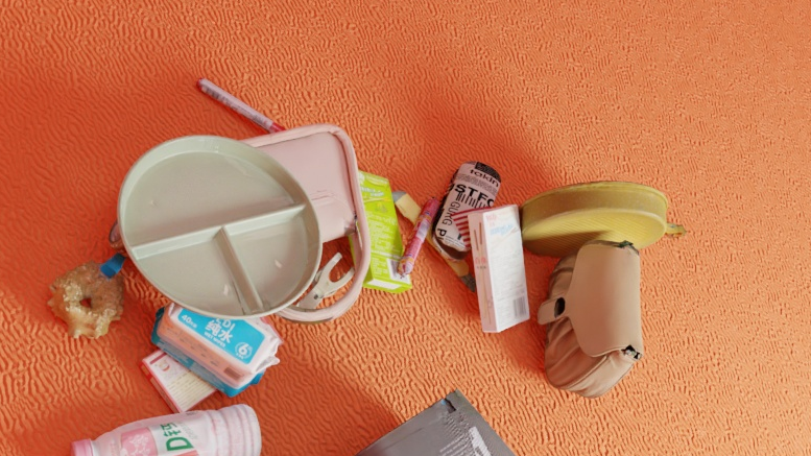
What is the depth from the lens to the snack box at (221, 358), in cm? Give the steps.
Edges: (144, 361), (279, 361)
Real size across the line of sight ≈ 15.4 cm
Size in pixels = 279 − 144 = 135 px
Focal length ≈ 960 px
Depth = focal length × real size / size in pixels = 960 × 15.4 / 135 = 109.5 cm
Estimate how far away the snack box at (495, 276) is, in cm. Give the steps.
Edges: (492, 208), (507, 329)
Real size across the line of sight ≈ 15.9 cm
Size in pixels = √((507 − 492)² + (329 − 208)²) = 122 px
Depth = focal length × real size / size in pixels = 960 × 15.9 / 122 = 125.1 cm
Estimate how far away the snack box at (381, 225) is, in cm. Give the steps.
Edges: (382, 177), (388, 292)
Real size across the line of sight ≈ 14.7 cm
Size in pixels = √((388 − 382)² + (292 − 177)²) = 115 px
Depth = focal length × real size / size in pixels = 960 × 14.7 / 115 = 122.7 cm
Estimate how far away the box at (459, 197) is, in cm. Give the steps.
Edges: (486, 164), (446, 252)
Real size across the line of sight ≈ 13.1 cm
Size in pixels = √((486 − 446)² + (252 − 164)²) = 97 px
Depth = focal length × real size / size in pixels = 960 × 13.1 / 97 = 129.6 cm
